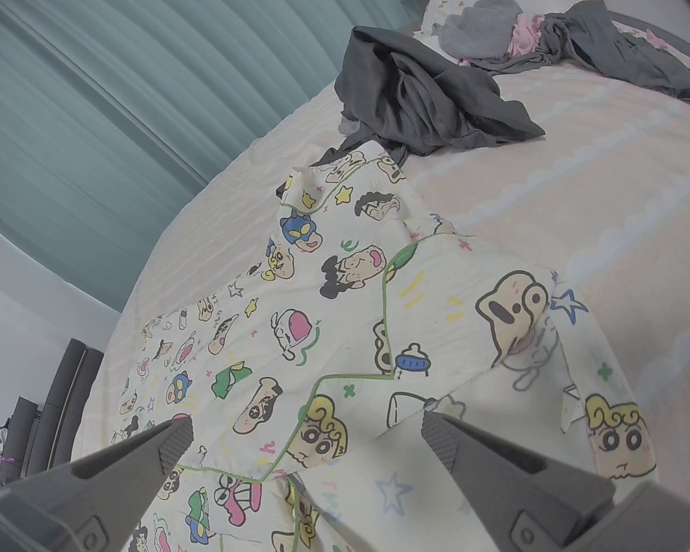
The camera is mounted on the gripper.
dist the spot at (296,134) to the spot at (187,195)? [centimetres] Reply in plain English.
Around 109.5 centimetres.

If you measured straight from the spot at (142,201) to the spot at (274,240) with a ruler, what would you get? [centimetres] Reply in plain English.
Somewhere around 161.0 centimetres.

depth of the spot at (142,201)
[centimetres] Reply in plain English.
121.7 centimetres or so.

please estimate depth for the spot at (341,416)
[centimetres] Reply in plain English.
That's 12.9 centimetres.

What is the true 3D distance from the spot at (341,416) to the spot at (349,495)? [centimetres] Reply in plain English.
Around 4.6 centimetres.

